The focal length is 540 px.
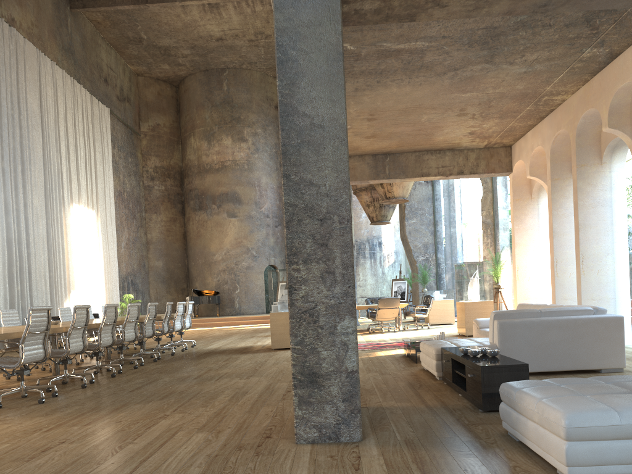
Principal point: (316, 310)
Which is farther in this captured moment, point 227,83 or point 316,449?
point 227,83

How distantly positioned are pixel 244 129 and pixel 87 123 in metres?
7.70

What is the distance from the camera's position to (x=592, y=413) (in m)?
2.59

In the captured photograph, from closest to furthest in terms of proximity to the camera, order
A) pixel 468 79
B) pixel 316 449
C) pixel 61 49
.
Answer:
pixel 316 449, pixel 468 79, pixel 61 49

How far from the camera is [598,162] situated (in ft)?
27.0

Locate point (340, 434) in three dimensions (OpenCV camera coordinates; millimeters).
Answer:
(165, 824, 3589)

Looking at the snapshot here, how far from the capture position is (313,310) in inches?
141

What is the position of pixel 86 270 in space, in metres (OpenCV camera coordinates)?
(-7.71, -1.36, 18.24)

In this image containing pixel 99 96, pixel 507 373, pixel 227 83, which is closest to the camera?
pixel 507 373

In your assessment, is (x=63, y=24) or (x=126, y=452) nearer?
(x=126, y=452)

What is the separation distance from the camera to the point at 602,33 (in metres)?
6.27

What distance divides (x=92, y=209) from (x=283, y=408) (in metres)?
16.8

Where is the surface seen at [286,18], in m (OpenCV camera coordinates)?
(-0.20, -1.90, 3.54)

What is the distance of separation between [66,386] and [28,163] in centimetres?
1082

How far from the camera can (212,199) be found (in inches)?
977

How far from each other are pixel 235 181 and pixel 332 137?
22.0 metres

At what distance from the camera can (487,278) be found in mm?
59131

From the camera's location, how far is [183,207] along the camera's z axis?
87.1ft

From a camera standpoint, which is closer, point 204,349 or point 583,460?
point 583,460

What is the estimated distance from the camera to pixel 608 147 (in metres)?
8.07

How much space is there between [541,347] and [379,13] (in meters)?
3.69

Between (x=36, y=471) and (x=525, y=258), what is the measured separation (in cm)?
1013

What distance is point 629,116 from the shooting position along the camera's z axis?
286 inches
